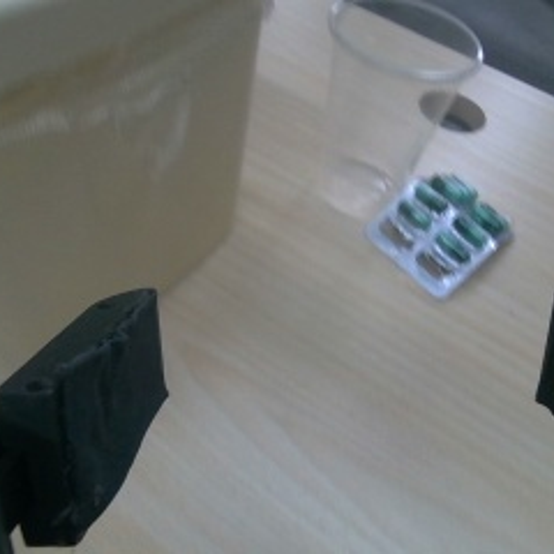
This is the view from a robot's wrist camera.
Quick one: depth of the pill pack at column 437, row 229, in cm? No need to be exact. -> 27 centimetres.
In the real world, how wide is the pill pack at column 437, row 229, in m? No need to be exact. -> 0.06 metres.
